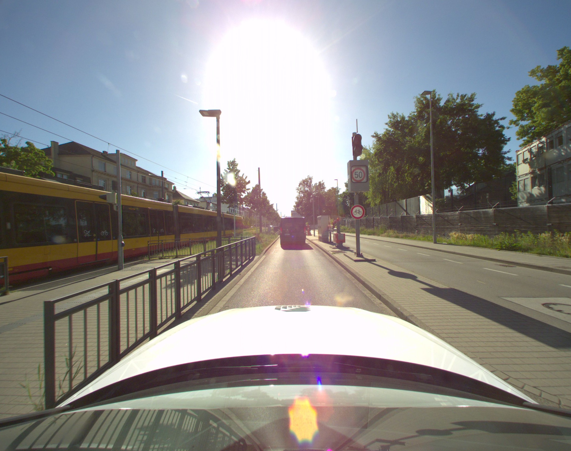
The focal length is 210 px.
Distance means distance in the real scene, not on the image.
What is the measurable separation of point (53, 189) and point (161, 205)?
6131 millimetres

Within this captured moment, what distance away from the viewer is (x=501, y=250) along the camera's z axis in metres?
10.0

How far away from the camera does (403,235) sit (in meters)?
19.9

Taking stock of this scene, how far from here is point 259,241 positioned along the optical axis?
50.6 feet

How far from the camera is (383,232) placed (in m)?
24.3

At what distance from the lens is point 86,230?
838 centimetres

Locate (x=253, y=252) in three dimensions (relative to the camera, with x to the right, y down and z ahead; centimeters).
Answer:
(-173, 135, 1036)

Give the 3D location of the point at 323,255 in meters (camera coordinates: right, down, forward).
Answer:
(1.65, 1.48, 10.41)

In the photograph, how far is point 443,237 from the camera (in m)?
15.8

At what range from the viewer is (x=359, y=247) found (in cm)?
1344

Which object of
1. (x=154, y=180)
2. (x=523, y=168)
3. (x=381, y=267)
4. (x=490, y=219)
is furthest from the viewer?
(x=154, y=180)

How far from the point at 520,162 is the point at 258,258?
3056cm

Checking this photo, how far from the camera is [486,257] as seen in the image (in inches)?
352

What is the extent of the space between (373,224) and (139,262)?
26.9 meters

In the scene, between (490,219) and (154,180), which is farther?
(154,180)

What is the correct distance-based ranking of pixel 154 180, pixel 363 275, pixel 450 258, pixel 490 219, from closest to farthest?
1. pixel 363 275
2. pixel 450 258
3. pixel 490 219
4. pixel 154 180

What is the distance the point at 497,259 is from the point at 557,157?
18.0m

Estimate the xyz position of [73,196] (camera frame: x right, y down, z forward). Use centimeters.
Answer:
(-791, -101, 784)

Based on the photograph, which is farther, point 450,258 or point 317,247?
point 317,247

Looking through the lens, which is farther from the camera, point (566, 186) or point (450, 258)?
point (566, 186)

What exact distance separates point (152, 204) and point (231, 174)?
4860mm

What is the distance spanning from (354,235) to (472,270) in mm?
20879

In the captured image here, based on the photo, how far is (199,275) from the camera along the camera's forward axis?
4308 mm
